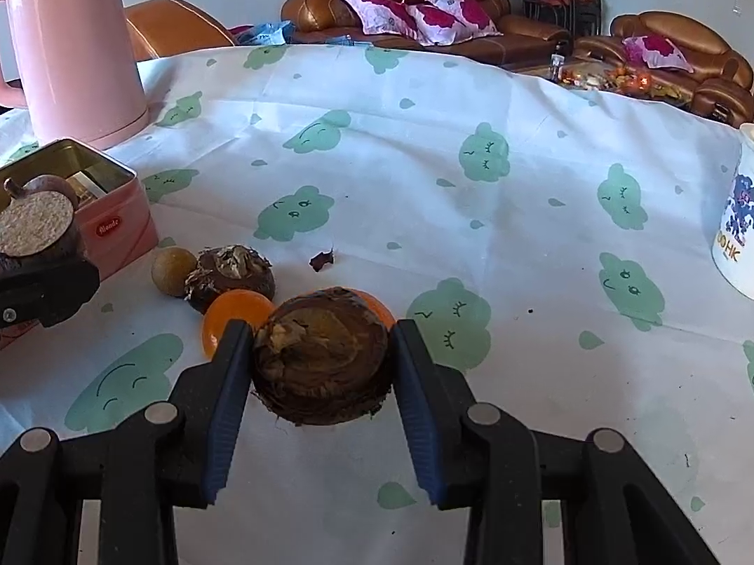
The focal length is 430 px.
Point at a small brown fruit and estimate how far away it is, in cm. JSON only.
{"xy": [172, 272], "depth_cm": 21.4}
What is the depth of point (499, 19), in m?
2.990
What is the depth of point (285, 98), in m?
0.415
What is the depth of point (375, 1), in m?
2.323
